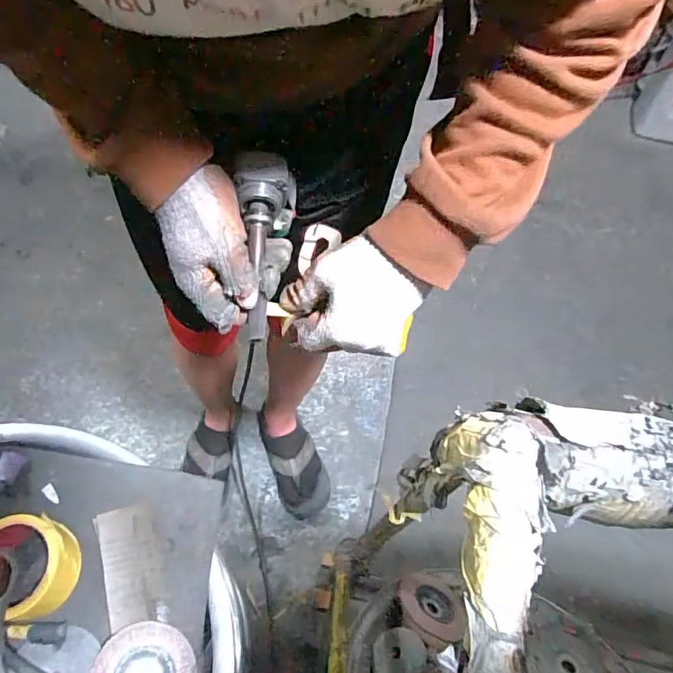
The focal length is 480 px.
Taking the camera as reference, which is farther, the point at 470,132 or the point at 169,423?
the point at 169,423

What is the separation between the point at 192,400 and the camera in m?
0.965

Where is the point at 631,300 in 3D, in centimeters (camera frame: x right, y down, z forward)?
(72.4, -8.2, 128.6)

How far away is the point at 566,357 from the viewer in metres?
1.155

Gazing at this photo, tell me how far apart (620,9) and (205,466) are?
83.0 cm

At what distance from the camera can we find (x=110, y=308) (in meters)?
1.063

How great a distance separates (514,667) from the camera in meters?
0.176

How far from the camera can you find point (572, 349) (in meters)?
1.176

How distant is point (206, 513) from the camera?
0.471 metres

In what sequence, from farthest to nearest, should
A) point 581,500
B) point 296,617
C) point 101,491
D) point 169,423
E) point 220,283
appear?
point 169,423
point 296,617
point 101,491
point 220,283
point 581,500

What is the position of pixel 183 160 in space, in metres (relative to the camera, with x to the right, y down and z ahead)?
(-0.113, -0.129, 0.357)

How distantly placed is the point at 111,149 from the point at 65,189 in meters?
1.060

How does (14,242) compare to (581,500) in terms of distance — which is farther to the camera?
(14,242)

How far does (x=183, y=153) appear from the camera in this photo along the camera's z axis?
1.168ft

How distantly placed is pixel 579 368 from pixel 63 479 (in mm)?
1063

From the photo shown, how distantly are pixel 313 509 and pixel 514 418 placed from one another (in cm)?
73.5

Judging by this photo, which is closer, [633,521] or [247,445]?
[633,521]

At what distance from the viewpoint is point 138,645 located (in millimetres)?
409

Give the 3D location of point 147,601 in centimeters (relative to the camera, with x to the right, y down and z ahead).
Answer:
(-18.3, 25.7, 43.3)

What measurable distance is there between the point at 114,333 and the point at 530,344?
954mm

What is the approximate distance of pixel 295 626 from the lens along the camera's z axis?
783mm

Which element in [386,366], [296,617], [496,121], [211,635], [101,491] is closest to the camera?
[496,121]

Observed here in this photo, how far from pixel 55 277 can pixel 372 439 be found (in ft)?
2.678
